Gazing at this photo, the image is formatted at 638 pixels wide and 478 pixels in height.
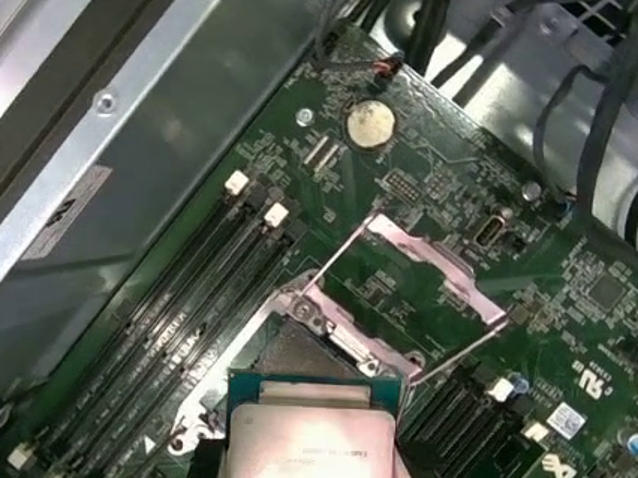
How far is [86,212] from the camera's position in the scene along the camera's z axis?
15.9 centimetres

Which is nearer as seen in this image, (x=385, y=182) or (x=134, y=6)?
(x=134, y=6)

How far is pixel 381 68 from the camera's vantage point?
0.780 feet

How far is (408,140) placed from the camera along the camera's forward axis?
0.849ft

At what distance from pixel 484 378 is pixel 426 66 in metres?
0.14

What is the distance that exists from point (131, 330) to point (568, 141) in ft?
0.70

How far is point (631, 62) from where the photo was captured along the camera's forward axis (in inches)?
7.32

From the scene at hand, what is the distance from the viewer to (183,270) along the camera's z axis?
25.7cm

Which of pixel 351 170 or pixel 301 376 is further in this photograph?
pixel 351 170

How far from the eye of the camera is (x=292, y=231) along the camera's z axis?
241 millimetres

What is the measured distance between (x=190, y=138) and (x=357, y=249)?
93mm

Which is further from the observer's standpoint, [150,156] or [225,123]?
[225,123]

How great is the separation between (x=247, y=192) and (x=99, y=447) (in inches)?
5.18

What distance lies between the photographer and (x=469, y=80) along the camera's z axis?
27.3cm

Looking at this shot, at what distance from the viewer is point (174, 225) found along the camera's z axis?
10.10 inches

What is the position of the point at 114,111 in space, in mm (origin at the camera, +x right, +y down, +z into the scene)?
(-38, -24, 107)

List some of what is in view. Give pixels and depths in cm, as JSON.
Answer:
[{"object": "cpu", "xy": [301, 462], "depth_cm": 15.4}, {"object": "socket", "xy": [295, 351], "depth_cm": 25.5}]

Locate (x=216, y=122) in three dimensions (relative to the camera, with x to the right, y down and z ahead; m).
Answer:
(-0.037, -0.042, 0.214)
